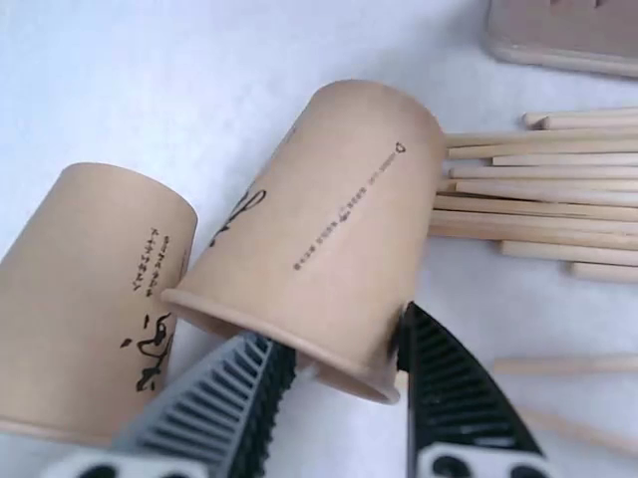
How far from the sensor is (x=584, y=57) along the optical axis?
0.168m

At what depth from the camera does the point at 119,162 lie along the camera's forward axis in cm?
19.3

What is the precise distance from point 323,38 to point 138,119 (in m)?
0.087

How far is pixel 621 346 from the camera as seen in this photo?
14.6 centimetres

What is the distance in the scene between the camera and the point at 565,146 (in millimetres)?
158

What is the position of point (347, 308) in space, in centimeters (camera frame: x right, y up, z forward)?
(0.9, -1.7, 10.1)

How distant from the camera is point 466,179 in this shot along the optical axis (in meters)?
0.161

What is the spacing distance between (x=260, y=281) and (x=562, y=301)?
0.110 metres

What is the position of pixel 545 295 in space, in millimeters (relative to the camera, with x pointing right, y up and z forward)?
(80, -21, 153)

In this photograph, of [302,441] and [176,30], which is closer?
[302,441]

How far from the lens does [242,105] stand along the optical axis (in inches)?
7.51

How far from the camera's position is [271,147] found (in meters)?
0.183

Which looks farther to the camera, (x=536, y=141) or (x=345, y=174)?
(x=536, y=141)

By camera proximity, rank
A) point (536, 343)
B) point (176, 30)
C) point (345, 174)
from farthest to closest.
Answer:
point (176, 30)
point (536, 343)
point (345, 174)

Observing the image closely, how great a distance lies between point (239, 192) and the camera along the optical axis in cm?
18.1

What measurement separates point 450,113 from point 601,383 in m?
0.106

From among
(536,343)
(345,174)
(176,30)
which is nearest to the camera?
(345,174)

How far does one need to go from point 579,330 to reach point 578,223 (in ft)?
0.115

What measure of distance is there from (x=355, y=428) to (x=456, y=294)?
0.187ft

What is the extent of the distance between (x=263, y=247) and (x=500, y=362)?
96 millimetres

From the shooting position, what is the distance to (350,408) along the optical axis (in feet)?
0.505

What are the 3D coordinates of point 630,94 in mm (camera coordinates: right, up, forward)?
(118, 51, 166)
